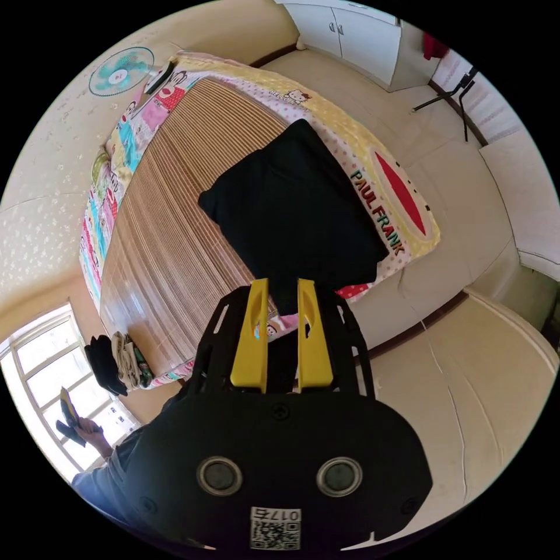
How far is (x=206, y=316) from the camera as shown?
1.864ft

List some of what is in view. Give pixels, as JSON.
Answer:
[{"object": "striped bamboo mat", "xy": [169, 233]}, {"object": "black long sleeve", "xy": [291, 210]}]

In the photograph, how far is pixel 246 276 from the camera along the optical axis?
46.3 cm
